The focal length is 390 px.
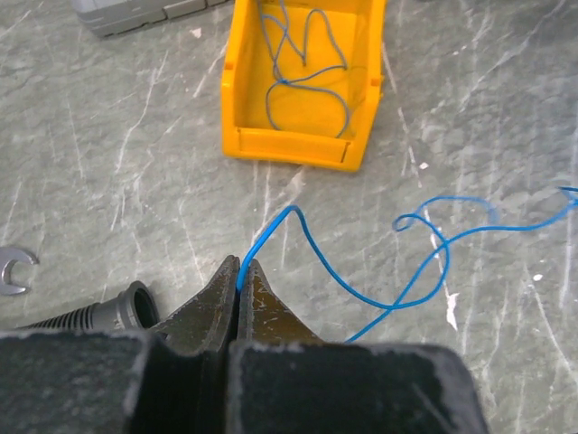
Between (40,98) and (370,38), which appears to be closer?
(370,38)

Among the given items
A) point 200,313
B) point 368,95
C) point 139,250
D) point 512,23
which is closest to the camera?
point 200,313

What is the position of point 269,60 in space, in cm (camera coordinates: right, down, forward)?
(-2.0, -15.3, 38.0)

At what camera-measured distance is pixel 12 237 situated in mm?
345

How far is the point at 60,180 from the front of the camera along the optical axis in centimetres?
35.5

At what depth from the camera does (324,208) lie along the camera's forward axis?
36.6 cm

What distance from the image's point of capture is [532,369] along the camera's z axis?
355 mm

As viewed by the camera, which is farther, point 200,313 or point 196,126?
point 196,126

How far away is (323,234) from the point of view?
36.3cm

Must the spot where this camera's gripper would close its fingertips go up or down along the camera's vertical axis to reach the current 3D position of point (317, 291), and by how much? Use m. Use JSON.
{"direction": "down", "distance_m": 0.049}

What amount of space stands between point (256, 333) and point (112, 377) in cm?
5.0

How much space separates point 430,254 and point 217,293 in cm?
30.2

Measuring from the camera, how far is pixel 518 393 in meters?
0.351

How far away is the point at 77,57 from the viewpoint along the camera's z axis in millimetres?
375

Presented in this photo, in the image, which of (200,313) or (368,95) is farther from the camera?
(368,95)

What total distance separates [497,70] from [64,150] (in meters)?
0.430

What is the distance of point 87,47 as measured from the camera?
377 millimetres

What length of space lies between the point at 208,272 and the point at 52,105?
22.6cm

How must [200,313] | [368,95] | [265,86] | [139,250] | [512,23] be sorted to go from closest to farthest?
[200,313], [368,95], [139,250], [265,86], [512,23]

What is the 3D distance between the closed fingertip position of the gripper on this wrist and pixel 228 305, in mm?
53

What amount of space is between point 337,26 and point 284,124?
0.376 ft

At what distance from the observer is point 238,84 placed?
32.2 centimetres

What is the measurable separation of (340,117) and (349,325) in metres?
0.194

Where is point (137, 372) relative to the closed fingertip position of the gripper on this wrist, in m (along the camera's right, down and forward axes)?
(0.004, -0.005, -0.116)

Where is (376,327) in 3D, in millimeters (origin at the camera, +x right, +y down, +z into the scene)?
(77, 99, 352)

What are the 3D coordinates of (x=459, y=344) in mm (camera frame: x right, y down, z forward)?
(150, 113, 355)

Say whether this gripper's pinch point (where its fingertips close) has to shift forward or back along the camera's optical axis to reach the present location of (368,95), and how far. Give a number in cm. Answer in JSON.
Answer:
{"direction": "forward", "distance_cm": 15.5}
